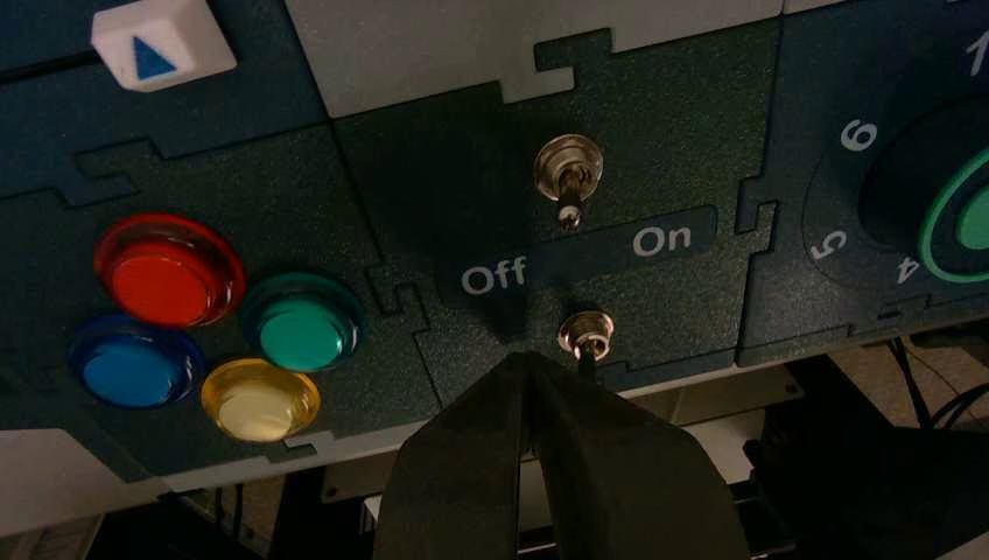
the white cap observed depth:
0.087m
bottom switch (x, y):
587,334
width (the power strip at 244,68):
not in this picture
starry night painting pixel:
not found
